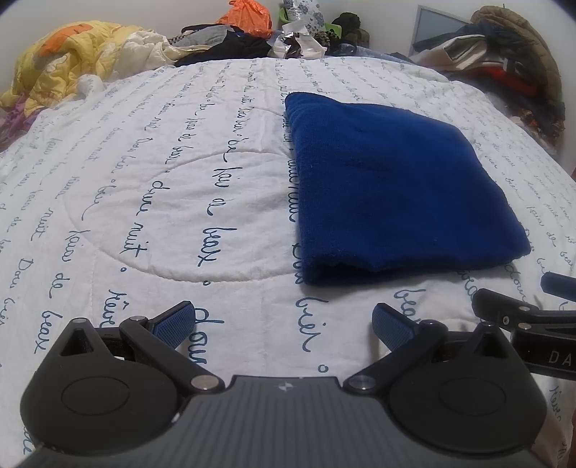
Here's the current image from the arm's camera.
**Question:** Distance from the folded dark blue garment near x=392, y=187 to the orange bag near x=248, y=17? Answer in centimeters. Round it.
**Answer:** I'd say 154 cm.

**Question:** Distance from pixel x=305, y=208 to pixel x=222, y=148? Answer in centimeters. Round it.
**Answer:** I'd say 15 cm.

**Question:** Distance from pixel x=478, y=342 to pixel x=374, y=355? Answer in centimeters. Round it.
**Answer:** I'd say 8 cm.

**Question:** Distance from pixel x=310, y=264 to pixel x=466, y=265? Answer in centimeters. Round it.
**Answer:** I'd say 12 cm.

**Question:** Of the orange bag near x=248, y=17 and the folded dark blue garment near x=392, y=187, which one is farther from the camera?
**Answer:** The orange bag is further away.

